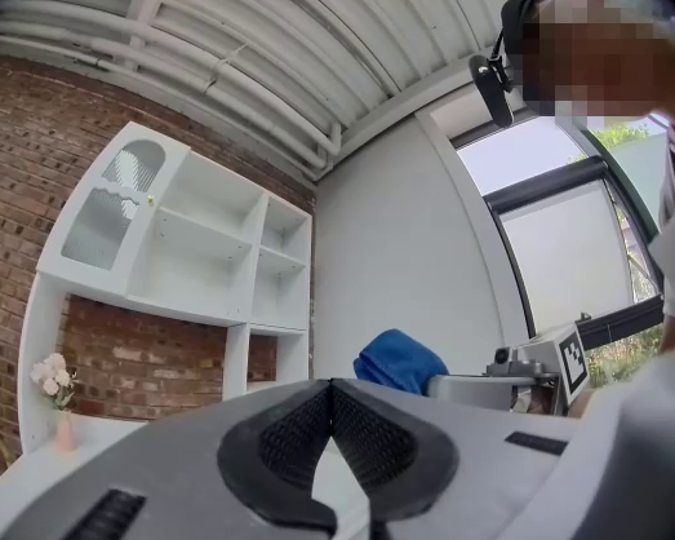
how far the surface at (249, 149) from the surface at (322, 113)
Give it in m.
Measured point to point, the surface at (249, 149) and the surface at (322, 113) are 0.696 meters apart.
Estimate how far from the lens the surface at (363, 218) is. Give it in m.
The surface at (363, 218) is at a depth of 1.327 meters.
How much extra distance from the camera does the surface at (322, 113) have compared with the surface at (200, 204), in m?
The difference in camera distance, the surface at (322, 113) minus the surface at (200, 204), is 0.582 meters.
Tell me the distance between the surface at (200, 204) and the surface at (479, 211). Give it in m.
Going straight from the surface at (200, 204) to the surface at (479, 211) covers 1.378 meters.
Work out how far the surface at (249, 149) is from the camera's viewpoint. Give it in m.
The camera sees the surface at (249, 149) at a depth of 1.350 meters.
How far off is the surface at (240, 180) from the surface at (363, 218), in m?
Between the surface at (363, 218) and the surface at (240, 180), the distance is 0.810 meters.
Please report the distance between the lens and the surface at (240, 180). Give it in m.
The surface at (240, 180) appears at a camera distance of 0.839 meters.
